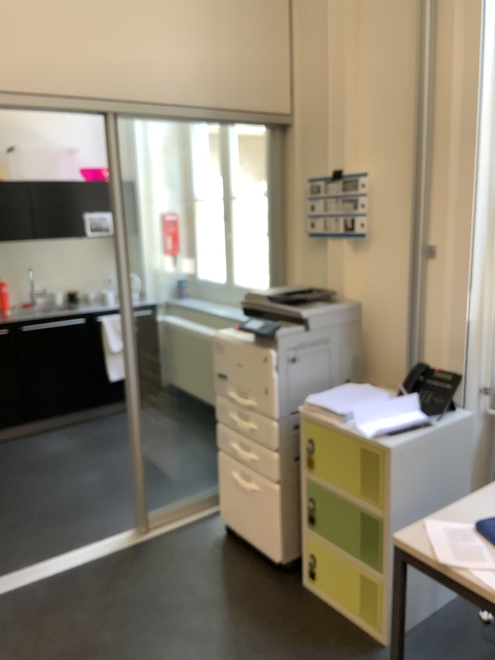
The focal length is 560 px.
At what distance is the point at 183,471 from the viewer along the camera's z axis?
3.53m

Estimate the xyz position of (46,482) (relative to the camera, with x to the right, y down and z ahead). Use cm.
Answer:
(-123, 98, 344)

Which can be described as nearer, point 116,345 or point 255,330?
point 255,330

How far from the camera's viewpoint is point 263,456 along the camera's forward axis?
2514 mm

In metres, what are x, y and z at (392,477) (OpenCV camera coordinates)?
(0.51, 0.54, 1.96)

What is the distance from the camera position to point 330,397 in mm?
2344

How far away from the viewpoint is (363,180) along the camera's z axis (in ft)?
8.61

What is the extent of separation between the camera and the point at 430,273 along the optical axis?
2.35m

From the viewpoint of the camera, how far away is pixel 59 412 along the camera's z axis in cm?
434

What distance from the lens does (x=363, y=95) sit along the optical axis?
2.54 m

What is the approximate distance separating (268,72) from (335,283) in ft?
3.71

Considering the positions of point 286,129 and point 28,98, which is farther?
point 286,129

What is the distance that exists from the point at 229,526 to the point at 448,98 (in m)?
2.17

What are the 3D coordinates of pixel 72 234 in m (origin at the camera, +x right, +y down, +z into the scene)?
(-1.37, -0.69, 4.39)

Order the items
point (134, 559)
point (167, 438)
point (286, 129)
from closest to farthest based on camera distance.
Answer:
1. point (134, 559)
2. point (286, 129)
3. point (167, 438)

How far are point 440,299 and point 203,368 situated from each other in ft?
8.58

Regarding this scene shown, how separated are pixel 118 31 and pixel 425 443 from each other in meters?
2.10

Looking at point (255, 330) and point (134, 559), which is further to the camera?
point (134, 559)

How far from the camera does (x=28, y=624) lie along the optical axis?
89.4 inches

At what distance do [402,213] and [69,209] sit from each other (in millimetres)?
2833

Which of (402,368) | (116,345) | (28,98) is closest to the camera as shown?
(28,98)

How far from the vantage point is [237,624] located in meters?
2.23

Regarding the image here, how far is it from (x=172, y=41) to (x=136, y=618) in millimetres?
2495
